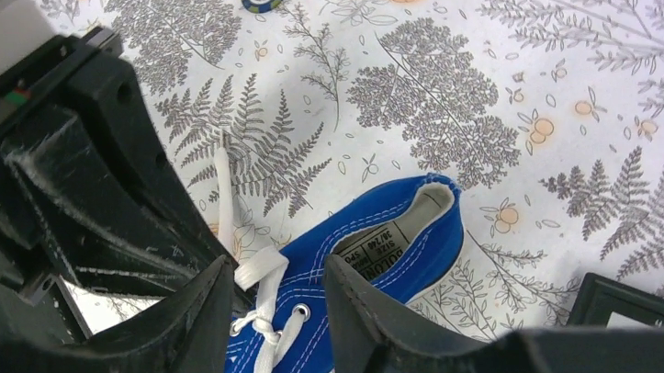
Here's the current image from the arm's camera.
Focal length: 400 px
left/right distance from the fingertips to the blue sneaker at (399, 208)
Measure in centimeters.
Right by 5.9 cm.
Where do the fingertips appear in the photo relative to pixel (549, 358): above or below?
Above.
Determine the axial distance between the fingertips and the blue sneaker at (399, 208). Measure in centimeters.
4.5 cm.
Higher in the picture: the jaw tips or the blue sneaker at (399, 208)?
The blue sneaker at (399, 208).
